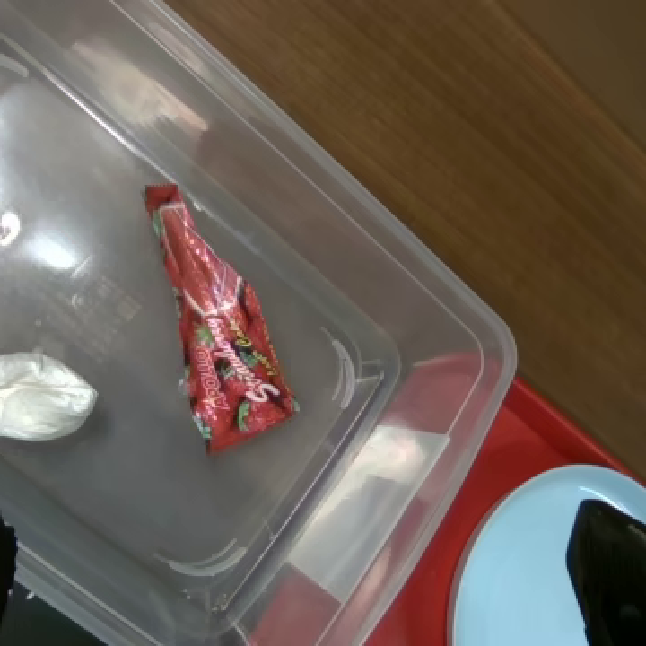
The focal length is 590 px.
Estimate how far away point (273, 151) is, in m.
0.245
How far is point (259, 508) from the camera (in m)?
0.302
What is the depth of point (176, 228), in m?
0.291
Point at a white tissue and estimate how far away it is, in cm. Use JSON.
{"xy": [29, 397], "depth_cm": 24.7}
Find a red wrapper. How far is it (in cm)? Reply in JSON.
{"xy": [241, 395], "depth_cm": 29.6}
